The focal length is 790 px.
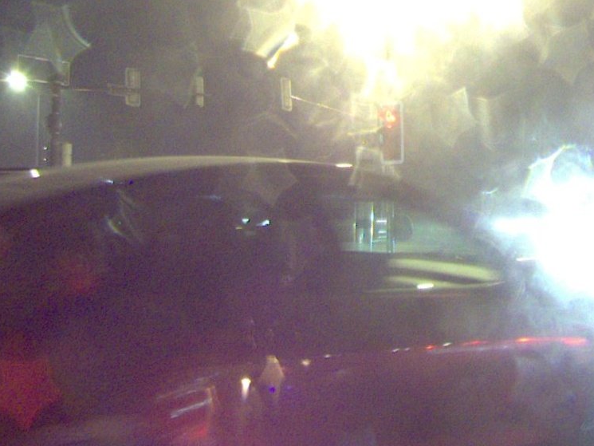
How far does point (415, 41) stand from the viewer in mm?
16965

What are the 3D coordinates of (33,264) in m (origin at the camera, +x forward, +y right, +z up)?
(2.31, -0.76, -0.11)

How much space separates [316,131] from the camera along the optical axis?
50217mm

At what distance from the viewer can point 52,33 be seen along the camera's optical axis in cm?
2622

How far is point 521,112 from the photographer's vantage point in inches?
1910

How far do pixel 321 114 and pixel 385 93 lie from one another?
3224cm

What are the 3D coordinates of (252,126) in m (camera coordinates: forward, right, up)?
(53.94, -3.07, 6.40)

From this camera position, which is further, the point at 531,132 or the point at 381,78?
the point at 531,132

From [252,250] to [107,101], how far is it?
2405 inches

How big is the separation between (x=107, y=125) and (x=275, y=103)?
2926 cm

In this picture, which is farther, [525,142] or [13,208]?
[525,142]

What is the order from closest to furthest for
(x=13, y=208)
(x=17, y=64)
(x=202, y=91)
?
(x=13, y=208)
(x=17, y=64)
(x=202, y=91)

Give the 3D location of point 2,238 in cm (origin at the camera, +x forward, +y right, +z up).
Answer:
(231, -85, -4)

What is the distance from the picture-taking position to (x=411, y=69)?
670 inches

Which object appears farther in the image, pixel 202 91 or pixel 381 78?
pixel 202 91

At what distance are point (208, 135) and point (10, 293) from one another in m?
50.3

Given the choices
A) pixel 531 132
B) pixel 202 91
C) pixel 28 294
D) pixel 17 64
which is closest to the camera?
pixel 28 294

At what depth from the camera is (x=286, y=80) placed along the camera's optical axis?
33.3 metres

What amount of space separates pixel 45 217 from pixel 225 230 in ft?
2.27

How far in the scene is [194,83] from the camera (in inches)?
1246

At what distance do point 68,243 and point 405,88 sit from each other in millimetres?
15544

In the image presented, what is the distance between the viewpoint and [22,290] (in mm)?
3642

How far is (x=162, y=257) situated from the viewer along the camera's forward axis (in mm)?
3661
